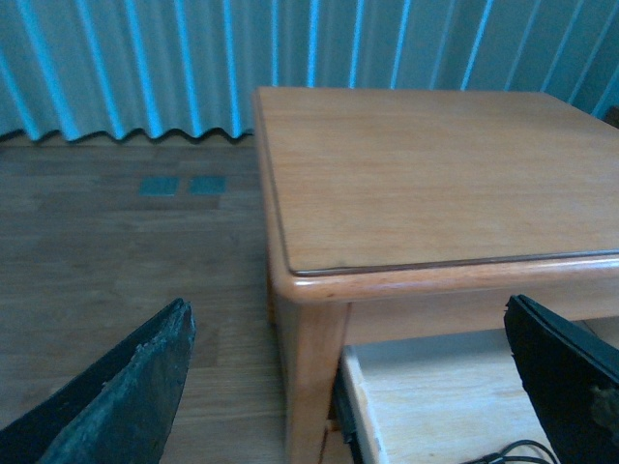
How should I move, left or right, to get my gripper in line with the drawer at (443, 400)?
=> right
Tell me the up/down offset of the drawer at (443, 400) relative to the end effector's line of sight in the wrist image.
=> 11.8 in down
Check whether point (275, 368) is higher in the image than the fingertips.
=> no
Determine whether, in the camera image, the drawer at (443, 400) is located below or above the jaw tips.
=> below
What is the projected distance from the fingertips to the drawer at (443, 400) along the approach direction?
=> approximately 7.7 in
